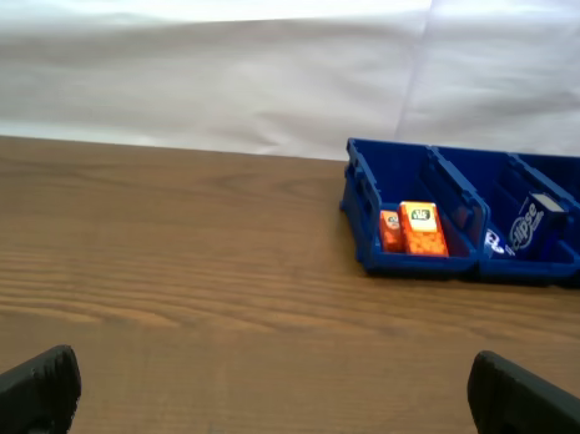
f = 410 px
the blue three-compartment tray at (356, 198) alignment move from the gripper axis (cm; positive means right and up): [7.4, -9.1]
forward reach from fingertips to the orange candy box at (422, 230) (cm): 28.1
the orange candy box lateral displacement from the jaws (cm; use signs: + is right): 13.2
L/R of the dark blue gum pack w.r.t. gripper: right
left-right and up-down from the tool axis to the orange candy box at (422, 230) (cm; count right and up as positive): [13.2, -10.2]
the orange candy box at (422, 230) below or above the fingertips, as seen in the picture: above
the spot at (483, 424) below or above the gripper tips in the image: below
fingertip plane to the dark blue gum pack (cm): 31.2
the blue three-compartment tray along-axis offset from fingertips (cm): 32.8
